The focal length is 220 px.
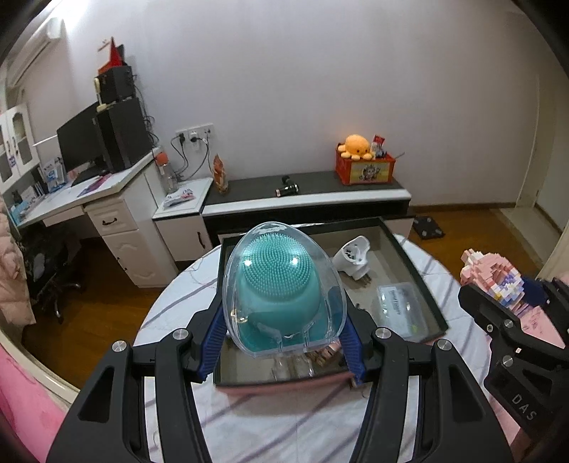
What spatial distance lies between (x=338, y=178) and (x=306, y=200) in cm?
34.4

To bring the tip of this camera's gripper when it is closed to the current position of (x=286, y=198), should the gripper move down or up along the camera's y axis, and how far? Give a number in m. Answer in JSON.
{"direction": "up", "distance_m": 0.219}

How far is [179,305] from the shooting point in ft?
1.051

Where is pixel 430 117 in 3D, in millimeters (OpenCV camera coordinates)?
(1076, -833, 1119)

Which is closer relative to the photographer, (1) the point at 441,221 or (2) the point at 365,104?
(2) the point at 365,104

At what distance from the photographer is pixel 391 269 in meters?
0.334

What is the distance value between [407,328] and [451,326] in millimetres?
104

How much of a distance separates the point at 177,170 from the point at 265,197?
0.654 metres

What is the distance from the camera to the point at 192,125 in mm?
1130

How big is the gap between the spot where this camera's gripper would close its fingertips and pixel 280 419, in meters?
0.186

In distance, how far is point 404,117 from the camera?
1.140 metres

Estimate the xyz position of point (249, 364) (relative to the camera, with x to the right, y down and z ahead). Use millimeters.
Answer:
(-38, 165, 243)

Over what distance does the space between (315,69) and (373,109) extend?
444 mm

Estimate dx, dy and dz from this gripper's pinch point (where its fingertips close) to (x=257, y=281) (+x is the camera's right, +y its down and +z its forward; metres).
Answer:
(-0.009, -0.014, -0.038)

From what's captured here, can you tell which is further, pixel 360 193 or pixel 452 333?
pixel 360 193

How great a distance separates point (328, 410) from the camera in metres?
0.189

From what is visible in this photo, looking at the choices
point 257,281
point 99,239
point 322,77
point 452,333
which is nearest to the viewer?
point 257,281

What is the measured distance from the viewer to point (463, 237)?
1330mm

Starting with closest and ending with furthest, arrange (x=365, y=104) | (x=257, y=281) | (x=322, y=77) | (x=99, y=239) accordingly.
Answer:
1. (x=257, y=281)
2. (x=322, y=77)
3. (x=365, y=104)
4. (x=99, y=239)

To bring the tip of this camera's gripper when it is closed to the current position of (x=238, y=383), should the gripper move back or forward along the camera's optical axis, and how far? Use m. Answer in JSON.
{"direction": "forward", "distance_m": 0.052}

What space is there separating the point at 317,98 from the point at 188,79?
2.485ft

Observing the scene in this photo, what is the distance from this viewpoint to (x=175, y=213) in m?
1.078

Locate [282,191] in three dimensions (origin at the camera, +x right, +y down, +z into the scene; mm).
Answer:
(18, -224, 1139)

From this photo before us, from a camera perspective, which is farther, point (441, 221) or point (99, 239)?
point (99, 239)

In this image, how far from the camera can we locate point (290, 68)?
3.165 feet

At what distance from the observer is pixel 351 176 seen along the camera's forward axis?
1.180m

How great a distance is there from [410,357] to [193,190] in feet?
4.381
